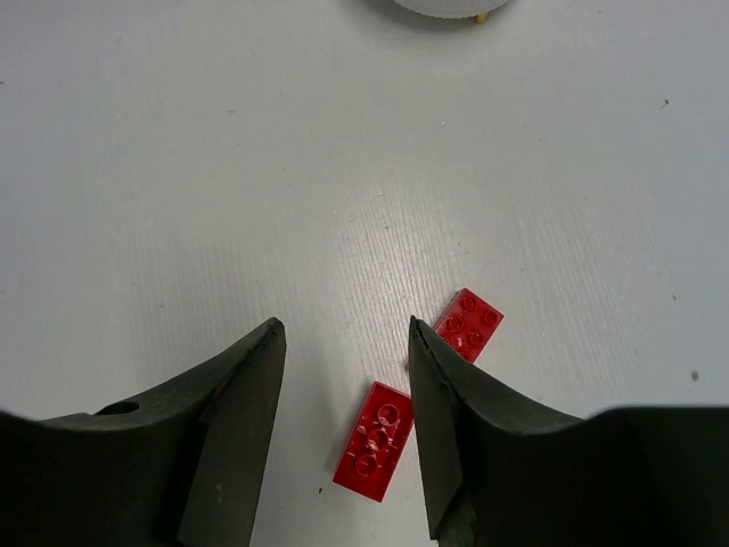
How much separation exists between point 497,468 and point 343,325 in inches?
9.71

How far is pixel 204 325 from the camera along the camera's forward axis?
0.956 feet

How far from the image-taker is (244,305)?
0.969 feet

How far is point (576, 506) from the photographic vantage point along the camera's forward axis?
4.1 centimetres

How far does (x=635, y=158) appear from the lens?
332 mm

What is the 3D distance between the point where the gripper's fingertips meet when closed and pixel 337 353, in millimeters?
149

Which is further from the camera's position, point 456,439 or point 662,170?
point 662,170

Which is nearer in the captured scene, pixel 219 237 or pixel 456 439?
pixel 456 439

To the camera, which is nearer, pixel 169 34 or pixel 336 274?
pixel 336 274

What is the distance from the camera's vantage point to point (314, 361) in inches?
11.51

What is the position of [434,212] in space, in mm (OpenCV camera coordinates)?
(49, -48, 315)

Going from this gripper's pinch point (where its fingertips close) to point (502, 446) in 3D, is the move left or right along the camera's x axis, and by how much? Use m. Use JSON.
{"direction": "right", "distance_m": 0.022}

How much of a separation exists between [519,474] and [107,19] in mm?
402

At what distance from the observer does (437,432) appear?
0.092 metres

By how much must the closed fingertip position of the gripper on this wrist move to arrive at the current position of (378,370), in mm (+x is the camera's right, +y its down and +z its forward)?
(15, 43, 145)

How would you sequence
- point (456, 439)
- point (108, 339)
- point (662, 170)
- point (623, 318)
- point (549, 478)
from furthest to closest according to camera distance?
point (662, 170) → point (623, 318) → point (108, 339) → point (456, 439) → point (549, 478)

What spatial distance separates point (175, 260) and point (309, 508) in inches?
7.17

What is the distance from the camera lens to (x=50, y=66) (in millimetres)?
314

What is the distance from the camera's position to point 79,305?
0.946 ft

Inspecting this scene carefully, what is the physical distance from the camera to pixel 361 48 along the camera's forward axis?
0.332 metres

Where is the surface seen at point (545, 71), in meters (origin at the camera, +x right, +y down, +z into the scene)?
(0.138, -0.160, 0.339)

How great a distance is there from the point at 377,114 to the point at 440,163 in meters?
0.058

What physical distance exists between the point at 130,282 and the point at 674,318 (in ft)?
1.235

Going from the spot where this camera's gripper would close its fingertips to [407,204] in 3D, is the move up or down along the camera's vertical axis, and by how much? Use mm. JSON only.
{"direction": "up", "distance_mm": 70}

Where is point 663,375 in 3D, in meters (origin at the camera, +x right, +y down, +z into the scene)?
(0.207, 0.066, 0.306)

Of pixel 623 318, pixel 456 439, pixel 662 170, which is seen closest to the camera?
pixel 456 439

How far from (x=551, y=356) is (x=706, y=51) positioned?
278mm
